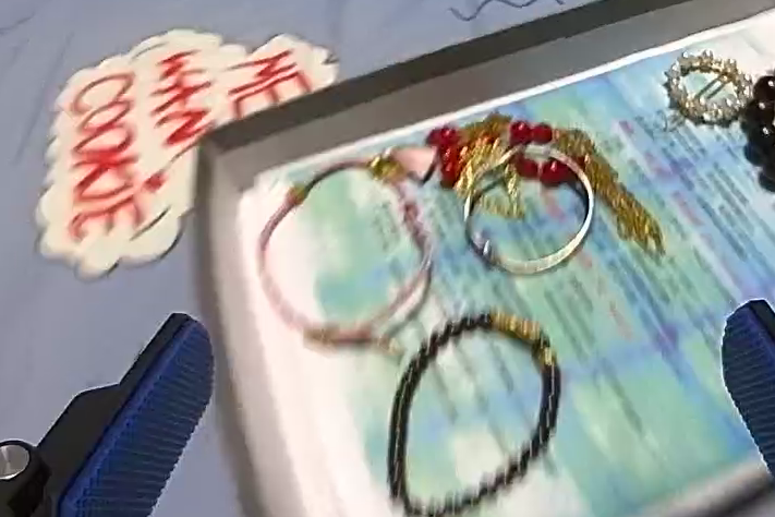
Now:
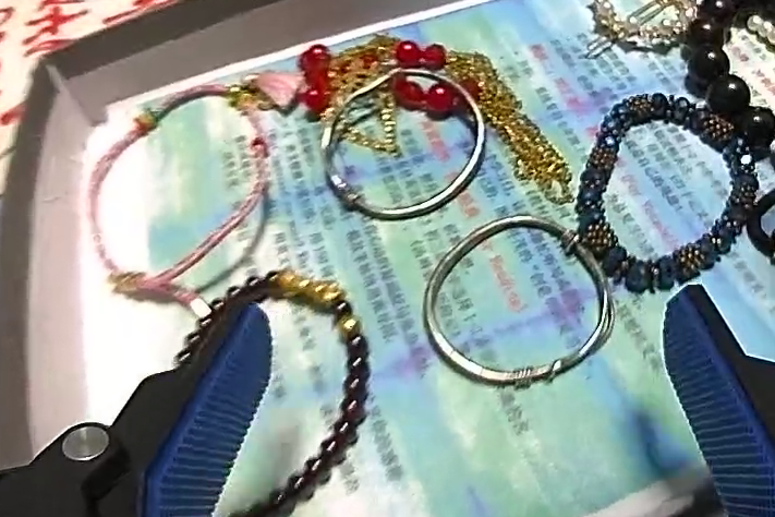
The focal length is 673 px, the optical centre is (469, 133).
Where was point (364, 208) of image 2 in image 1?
[502, 265]
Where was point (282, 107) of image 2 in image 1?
[419, 178]
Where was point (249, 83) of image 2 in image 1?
[385, 157]
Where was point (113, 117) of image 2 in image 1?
[261, 185]
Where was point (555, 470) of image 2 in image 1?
[668, 459]
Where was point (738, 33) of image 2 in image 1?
out of view
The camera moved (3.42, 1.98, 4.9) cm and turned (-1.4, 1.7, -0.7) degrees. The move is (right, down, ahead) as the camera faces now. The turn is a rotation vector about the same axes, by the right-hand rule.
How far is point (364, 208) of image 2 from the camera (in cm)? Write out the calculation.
Same point in image 1: (502, 265)
Lens distortion: small
Without the rotation = (502, 265) rotated by (1.4, -1.7, 0.7) degrees = (480, 248)
Shift in x = 480 - 364 = 116 px
Pixels from centre = 480 - 469 = 11 px
Depth = (focal length * move right - pixels from centre * move ahead) / shift = (673 * 3.42 - 11 * 4.9) / 116 = (2301.66 - 53.9) / 116 = 2247.76 / 116 = 19.4 cm
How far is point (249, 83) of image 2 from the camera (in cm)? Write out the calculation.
Same point in image 1: (385, 157)
Lens distortion: too large to triangulate
Estimated depth ≈ 22.1 cm
